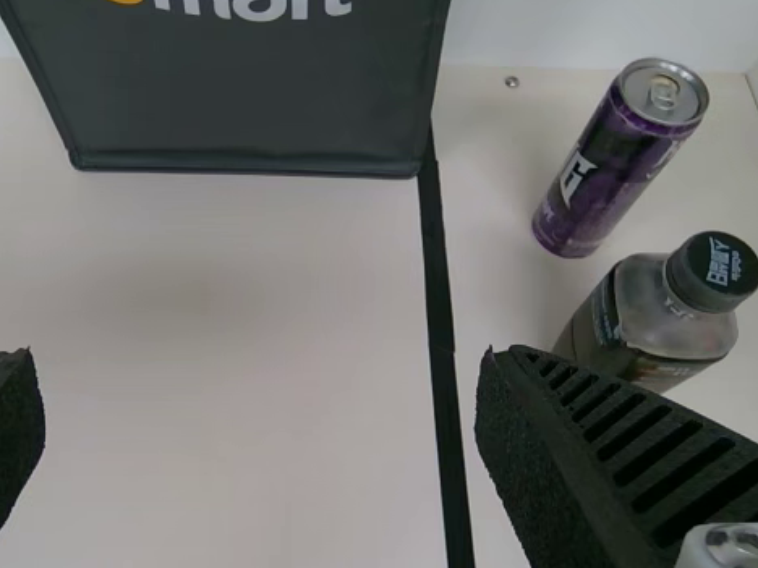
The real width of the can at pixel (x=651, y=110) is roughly 5 cm.
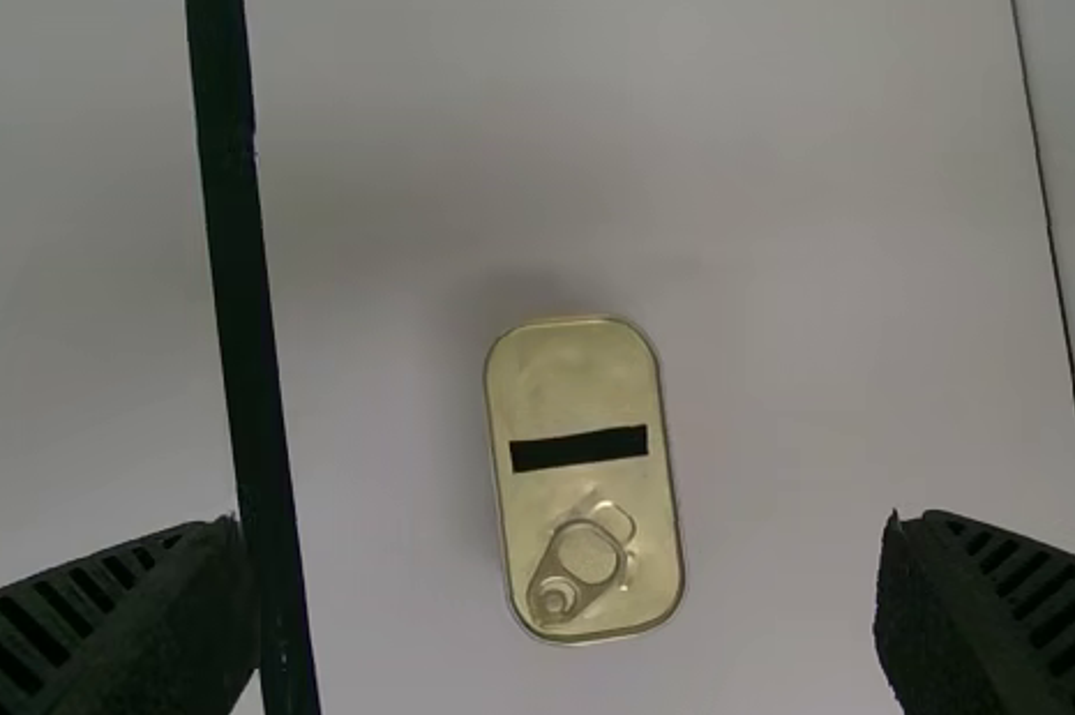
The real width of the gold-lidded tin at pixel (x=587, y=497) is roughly 5 cm.
